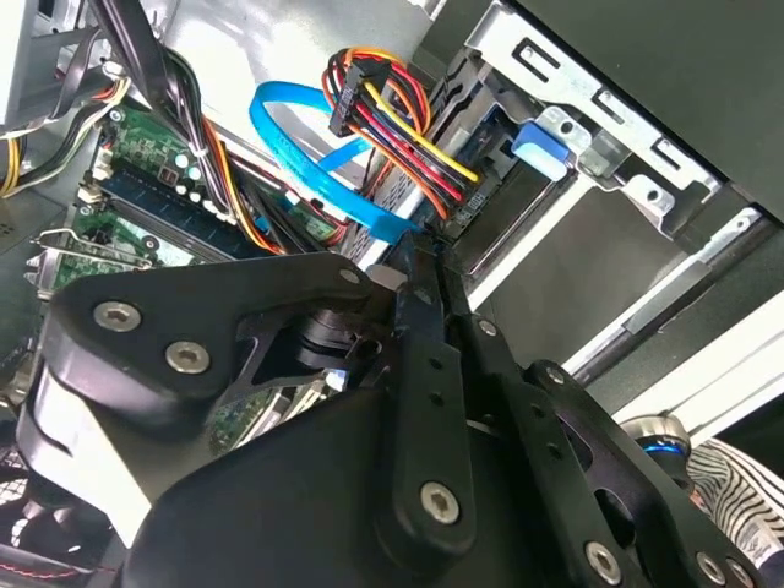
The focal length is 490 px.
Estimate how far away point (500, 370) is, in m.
0.110
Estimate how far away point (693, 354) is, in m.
0.160
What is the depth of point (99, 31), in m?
0.194
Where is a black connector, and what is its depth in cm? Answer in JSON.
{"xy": [363, 70], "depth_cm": 14.3}
